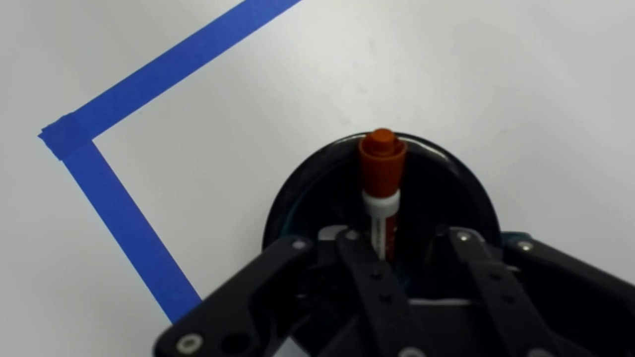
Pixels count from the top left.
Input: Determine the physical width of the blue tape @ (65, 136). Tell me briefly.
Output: roughly 2.6 centimeters
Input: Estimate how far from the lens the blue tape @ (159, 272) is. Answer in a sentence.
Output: It's 23.8 centimeters away.
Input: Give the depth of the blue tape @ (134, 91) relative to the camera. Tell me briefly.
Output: Around 25.1 centimeters.
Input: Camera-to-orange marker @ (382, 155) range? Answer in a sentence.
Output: The camera is 12.9 centimeters from the orange marker @ (382, 155).
